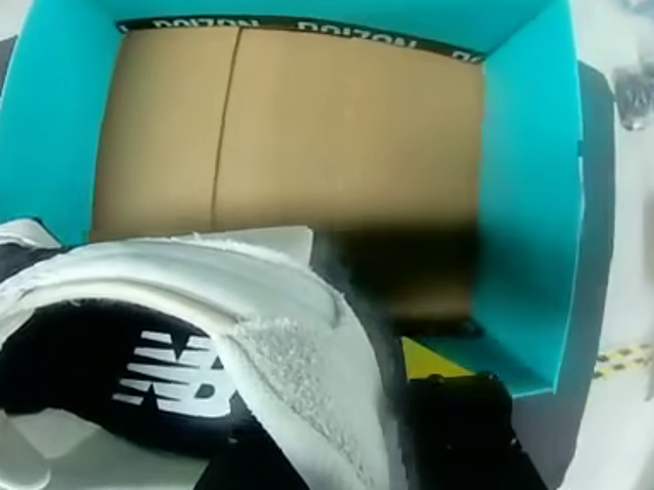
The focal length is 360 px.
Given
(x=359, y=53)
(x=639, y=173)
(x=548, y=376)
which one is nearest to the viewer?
(x=548, y=376)

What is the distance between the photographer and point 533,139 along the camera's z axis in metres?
0.236

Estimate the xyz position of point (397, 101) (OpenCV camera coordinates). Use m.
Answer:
(0.065, -0.137, 0.320)

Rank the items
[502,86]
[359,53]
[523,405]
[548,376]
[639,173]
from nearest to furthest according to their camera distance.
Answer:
[548,376] → [502,86] → [359,53] → [523,405] → [639,173]

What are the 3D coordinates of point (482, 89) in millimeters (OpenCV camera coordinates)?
(156, -158, 319)

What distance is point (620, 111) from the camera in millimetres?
1076

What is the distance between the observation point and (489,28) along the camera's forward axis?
0.813 feet

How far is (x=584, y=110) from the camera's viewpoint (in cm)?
32.3

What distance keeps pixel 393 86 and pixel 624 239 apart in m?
1.426

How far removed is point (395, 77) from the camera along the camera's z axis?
0.317 metres

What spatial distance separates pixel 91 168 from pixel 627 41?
1.971 metres

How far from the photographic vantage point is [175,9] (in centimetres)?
26.6

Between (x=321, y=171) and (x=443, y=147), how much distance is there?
12.0 centimetres

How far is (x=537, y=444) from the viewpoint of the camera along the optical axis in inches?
14.58

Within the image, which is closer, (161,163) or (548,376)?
(548,376)

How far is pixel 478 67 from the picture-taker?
0.316 metres

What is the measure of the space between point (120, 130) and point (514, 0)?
0.379 m

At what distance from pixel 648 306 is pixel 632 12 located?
1485 millimetres

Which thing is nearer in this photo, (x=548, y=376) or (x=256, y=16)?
(x=548, y=376)

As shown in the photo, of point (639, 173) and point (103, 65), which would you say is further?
point (639, 173)

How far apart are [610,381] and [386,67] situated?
1.744 metres

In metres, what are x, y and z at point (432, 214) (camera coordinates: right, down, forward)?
(0.100, -0.029, 0.333)

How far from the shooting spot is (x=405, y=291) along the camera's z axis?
33.8cm
